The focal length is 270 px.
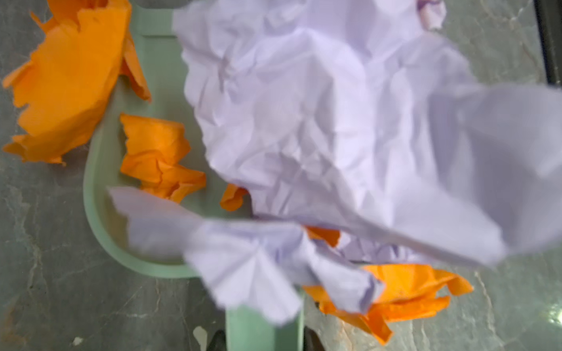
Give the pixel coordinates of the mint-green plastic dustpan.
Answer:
(102, 212)

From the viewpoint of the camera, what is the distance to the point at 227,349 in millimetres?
73

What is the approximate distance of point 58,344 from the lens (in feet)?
0.36

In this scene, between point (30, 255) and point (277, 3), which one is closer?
point (277, 3)

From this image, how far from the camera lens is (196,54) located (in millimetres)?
73

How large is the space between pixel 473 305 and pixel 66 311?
192mm

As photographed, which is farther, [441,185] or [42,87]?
[42,87]

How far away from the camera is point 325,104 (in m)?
0.06

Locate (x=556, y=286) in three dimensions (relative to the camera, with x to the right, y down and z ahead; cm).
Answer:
(13.8, 5.2, 13.8)

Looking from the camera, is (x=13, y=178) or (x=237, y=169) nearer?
(x=237, y=169)

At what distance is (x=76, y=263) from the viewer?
0.12 m

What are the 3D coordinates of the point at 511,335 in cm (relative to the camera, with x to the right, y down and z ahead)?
(11.1, 7.3, 13.1)

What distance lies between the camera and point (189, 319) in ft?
0.38

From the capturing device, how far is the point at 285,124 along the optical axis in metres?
0.07

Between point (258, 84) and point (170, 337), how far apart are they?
110mm

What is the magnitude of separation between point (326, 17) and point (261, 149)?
0.03 meters

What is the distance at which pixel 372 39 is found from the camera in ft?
0.22
